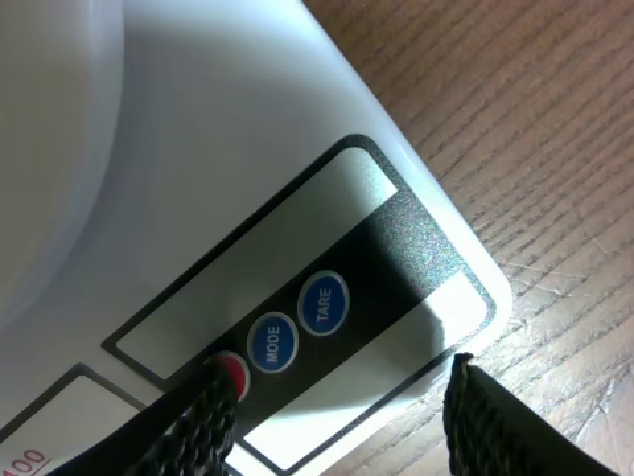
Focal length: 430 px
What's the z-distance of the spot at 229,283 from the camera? approx. 0.088 m
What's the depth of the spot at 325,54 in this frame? approx. 0.077 m
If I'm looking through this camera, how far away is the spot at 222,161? approx. 0.080 m
